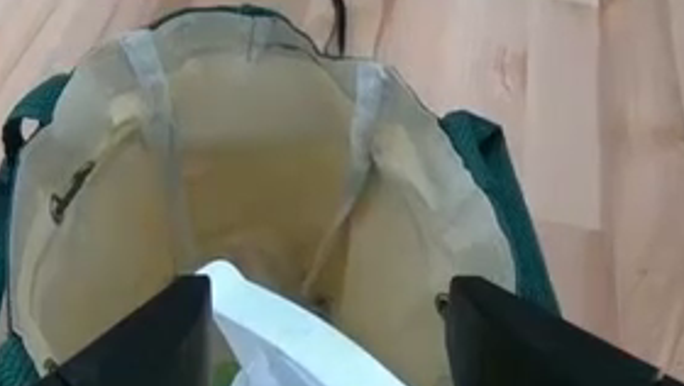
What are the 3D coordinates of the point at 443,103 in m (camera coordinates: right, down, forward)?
(0.057, -0.052, 0.464)

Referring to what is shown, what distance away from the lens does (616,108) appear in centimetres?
48.0

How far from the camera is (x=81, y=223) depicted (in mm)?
208

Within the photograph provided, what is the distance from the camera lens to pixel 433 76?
1.565ft

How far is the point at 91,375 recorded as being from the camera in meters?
0.07

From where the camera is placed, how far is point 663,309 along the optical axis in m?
0.39

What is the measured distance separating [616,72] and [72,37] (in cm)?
33.2

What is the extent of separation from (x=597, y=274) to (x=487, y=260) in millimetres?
203

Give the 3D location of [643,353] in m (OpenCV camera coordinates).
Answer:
(0.137, 0.073, 0.378)

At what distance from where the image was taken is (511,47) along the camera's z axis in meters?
0.50

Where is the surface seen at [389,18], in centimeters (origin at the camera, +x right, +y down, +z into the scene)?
(2.9, -11.1, 50.7)

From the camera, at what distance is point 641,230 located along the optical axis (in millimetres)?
423

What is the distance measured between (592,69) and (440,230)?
12.51 inches

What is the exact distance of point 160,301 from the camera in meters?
0.10

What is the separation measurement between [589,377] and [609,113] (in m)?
0.42

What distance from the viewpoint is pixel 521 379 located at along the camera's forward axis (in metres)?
0.08

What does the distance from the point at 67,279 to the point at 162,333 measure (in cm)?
13.0
